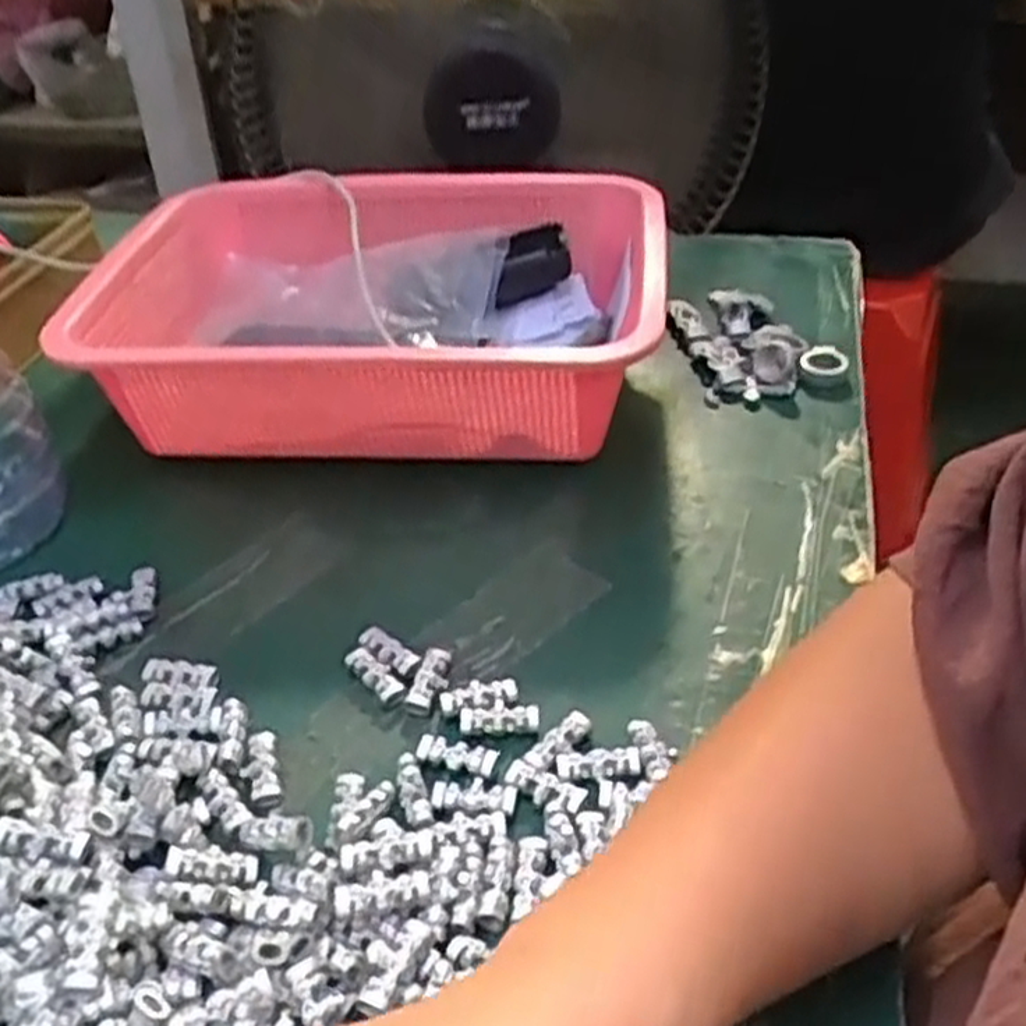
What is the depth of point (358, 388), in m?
0.543
